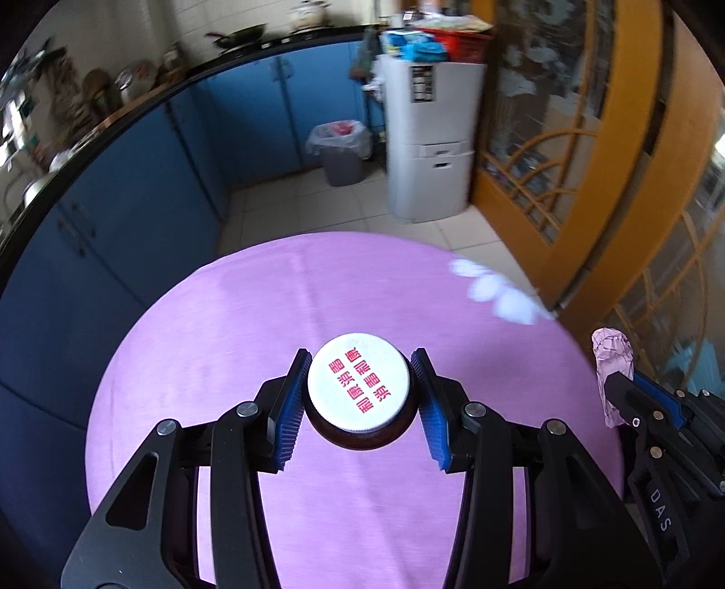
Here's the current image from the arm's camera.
[request] Which of the white liner at (357, 143) and the small brown bottle at (360, 390) is at the front, depth-wise?
[reply] small brown bottle
[request] Tell me how far it is between point (463, 375) and the pink tablecloth at (227, 363). Report lengths in metres. A rough figure will do. Digits only.
[reply] 0.20
[request] Depth-wise, which is further back, the pink tablecloth at (227, 363) or the blue cabinets at (136, 181)?
[reply] blue cabinets
[request] Tell me how far into the scene the white appliance at (431, 141) sits, measured from the camera. Report lengths in metres. A rough figure will do. Digits only.
[reply] 0.87
[request] Need depth of point (455, 283) from the camera. Report lengths in metres. A rough figure will do. Digits only.
[reply] 0.24
